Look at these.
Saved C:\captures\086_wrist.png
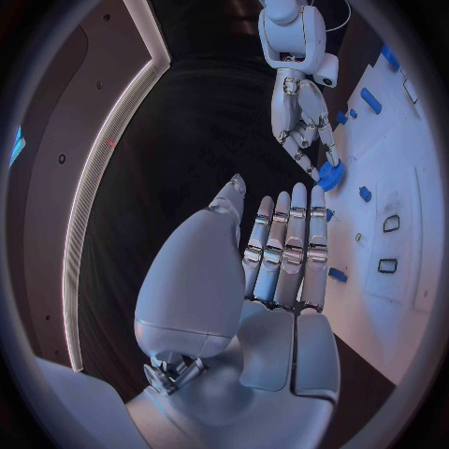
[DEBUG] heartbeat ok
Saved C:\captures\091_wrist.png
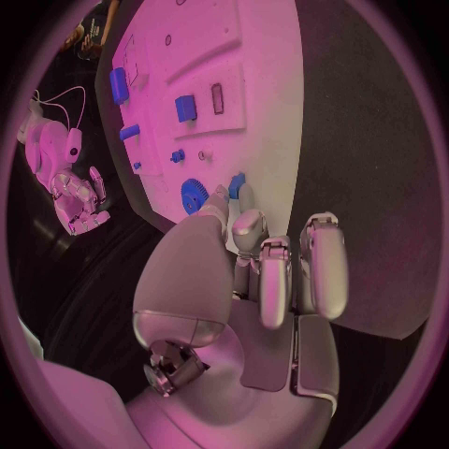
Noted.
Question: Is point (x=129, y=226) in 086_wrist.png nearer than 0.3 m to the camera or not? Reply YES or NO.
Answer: NO

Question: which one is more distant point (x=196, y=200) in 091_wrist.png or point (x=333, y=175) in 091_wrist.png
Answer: Point (x=196, y=200) in 091_wrist.png sits farther back.

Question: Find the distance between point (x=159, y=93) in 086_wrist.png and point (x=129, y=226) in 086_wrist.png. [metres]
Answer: The distance is about 0.995 m.

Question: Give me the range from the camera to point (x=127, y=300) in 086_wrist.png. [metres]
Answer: It's 0.637 m away.

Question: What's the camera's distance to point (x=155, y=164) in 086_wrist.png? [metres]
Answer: That's 0.709 m.

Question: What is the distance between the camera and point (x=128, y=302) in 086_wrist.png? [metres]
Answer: 0.635 m from the camera.

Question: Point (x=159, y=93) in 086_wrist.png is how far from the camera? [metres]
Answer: Somewhere near 0.836 m.

